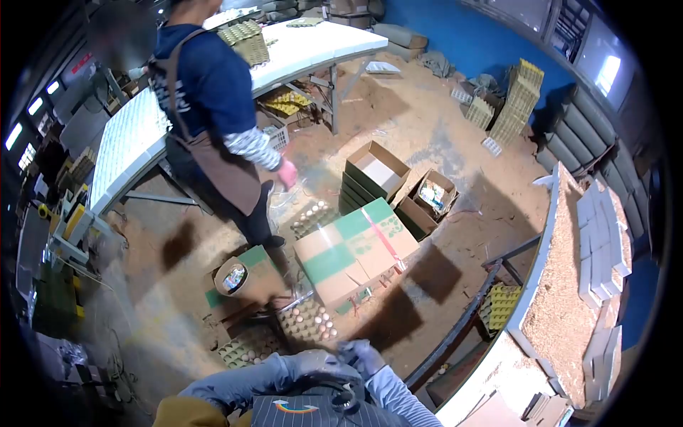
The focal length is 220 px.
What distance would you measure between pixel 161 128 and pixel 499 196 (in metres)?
2.57

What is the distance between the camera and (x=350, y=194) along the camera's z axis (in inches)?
44.48

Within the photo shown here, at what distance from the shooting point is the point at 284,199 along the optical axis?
1.62m

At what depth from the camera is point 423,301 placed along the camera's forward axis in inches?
50.02

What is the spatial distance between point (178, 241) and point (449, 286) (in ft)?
6.98

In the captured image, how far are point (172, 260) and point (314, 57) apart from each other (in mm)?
1952

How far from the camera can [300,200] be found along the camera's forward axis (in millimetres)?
1595

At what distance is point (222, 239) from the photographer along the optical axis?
1474 millimetres

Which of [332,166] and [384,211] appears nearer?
[384,211]

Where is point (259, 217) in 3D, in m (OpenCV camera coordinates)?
(-0.372, 0.037, 1.085)

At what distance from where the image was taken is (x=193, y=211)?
1.57 metres

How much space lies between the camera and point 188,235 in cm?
152.1

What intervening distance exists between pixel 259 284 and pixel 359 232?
0.64m

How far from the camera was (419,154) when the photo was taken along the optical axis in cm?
179.5

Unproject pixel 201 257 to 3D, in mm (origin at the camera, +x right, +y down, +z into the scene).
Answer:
(-1012, 369, 1453)

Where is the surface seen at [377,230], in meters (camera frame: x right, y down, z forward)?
(0.177, 0.081, 0.845)

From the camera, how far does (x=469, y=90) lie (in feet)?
7.22

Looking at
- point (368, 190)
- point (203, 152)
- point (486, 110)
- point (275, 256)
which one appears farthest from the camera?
point (486, 110)

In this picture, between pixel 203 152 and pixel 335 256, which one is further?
pixel 335 256

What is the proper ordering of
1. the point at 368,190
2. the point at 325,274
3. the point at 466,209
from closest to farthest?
the point at 325,274 → the point at 368,190 → the point at 466,209

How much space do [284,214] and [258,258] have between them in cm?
50.7

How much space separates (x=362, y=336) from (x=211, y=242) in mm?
1272

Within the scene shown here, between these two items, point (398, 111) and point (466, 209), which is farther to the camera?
point (398, 111)
